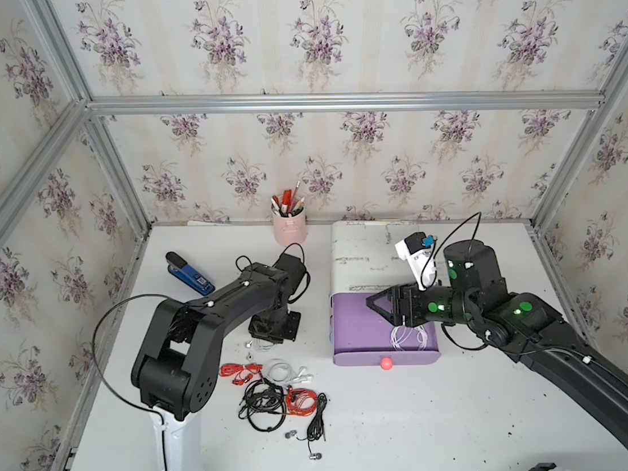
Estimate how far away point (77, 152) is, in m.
0.990
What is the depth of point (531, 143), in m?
1.088
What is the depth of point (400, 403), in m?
0.896
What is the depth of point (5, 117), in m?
0.749
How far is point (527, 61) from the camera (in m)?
0.927
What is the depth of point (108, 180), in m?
1.094
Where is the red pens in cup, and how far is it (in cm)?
(285, 205), 113.7 cm
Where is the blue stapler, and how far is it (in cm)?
(177, 266), 107.5 cm
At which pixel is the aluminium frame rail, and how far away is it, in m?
(98, 105), 0.953 m
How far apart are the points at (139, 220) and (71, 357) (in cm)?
44.1
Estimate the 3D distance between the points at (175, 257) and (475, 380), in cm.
79.4
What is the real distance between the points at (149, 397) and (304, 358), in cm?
45.2
